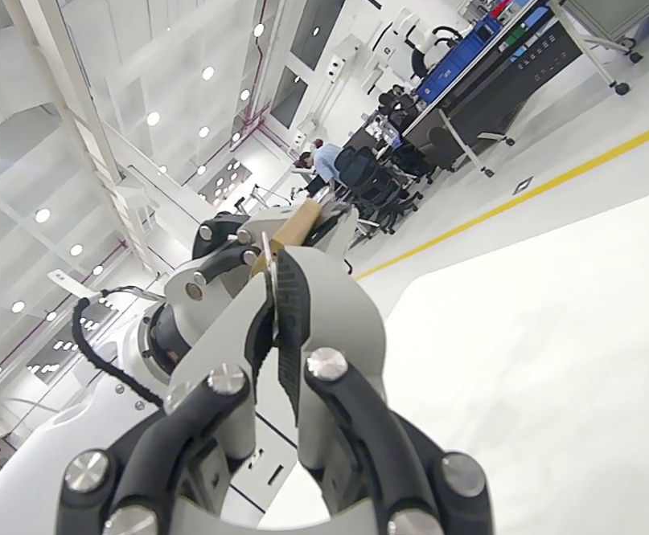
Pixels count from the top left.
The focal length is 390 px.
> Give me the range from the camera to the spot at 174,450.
It's 78 millimeters away.
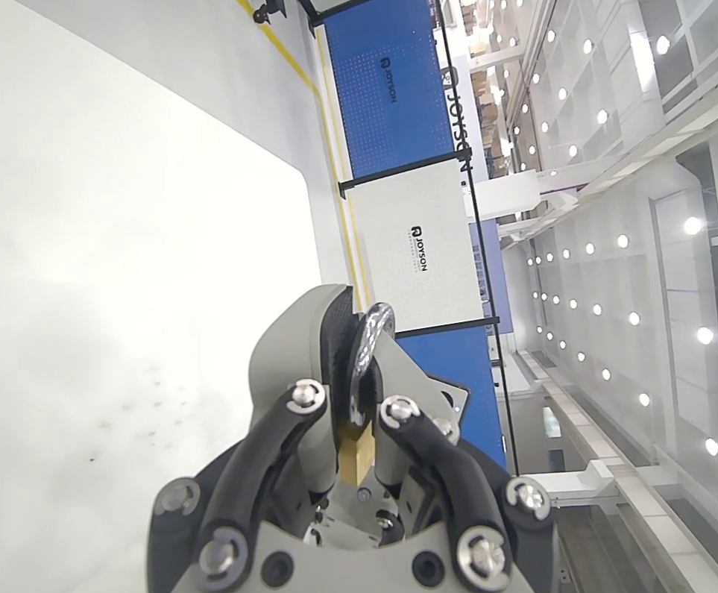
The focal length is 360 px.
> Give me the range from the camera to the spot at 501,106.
It's 7640 millimeters away.
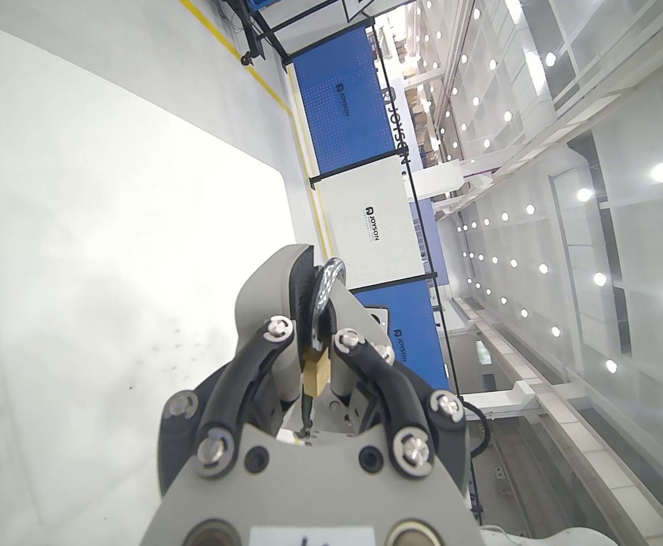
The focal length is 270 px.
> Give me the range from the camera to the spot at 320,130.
It's 3010 millimeters away.
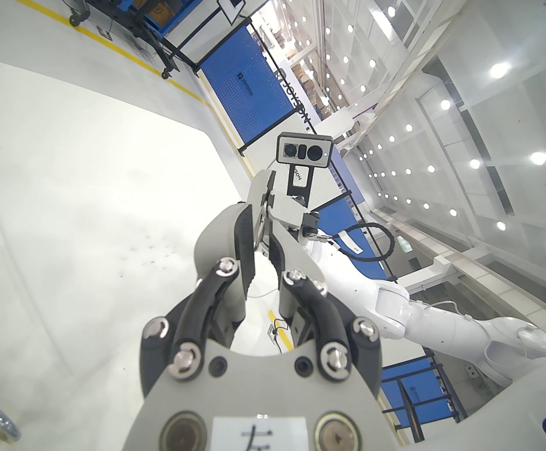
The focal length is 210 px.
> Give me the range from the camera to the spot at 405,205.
It's 7241 millimeters away.
